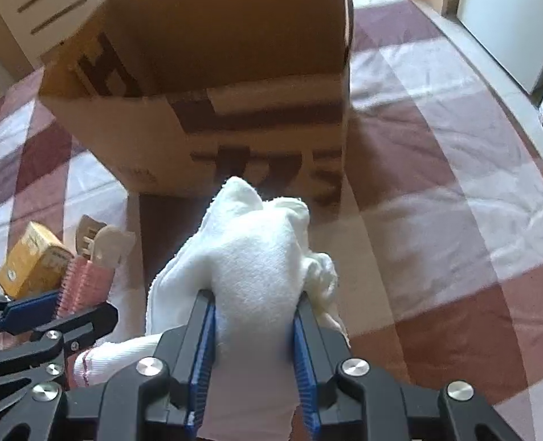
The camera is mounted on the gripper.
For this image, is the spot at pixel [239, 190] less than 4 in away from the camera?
no
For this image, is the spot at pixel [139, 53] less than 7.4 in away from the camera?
no
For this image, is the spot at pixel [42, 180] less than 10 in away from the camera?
no
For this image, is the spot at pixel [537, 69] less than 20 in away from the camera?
no
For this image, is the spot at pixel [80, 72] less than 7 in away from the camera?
no
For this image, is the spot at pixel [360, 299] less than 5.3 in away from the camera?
no
